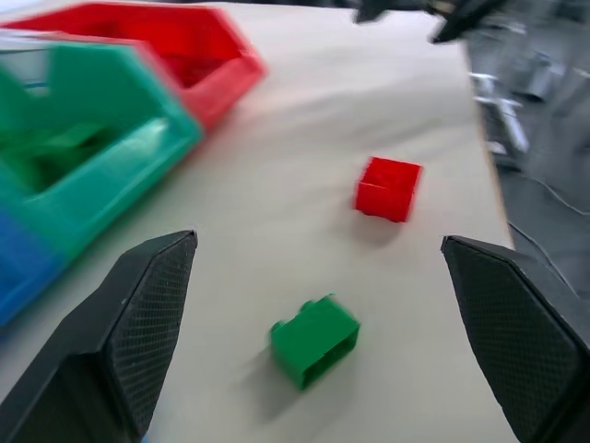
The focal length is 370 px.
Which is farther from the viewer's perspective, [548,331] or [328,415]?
[328,415]

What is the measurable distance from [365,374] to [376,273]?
5.2 cm

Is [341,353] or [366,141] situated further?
[366,141]

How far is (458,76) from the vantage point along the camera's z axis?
37.5 cm

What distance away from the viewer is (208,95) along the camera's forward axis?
25.7 centimetres

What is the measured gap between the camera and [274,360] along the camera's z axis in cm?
14.3

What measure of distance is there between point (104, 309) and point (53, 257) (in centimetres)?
11.5

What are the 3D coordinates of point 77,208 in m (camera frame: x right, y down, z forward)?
(-0.101, -0.007, 0.168)

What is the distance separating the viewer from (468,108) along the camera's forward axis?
31.5 centimetres

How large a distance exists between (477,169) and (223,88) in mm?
191

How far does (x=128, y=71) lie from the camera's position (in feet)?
0.72

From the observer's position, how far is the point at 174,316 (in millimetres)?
83

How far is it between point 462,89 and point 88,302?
37.4 cm

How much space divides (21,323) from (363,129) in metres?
0.25

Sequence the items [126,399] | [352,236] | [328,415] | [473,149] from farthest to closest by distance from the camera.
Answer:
1. [473,149]
2. [352,236]
3. [328,415]
4. [126,399]

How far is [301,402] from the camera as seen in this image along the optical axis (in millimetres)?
130

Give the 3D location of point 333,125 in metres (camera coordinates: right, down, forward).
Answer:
(0.032, -0.079, 0.297)

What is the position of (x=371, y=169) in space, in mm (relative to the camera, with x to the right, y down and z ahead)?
(46, -32, 218)

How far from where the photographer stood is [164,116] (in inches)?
8.82

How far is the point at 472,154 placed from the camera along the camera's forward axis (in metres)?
0.26

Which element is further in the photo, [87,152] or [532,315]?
[87,152]

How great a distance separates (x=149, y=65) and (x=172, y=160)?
0.07 meters

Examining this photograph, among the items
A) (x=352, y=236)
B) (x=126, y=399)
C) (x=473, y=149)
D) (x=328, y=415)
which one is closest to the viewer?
(x=126, y=399)
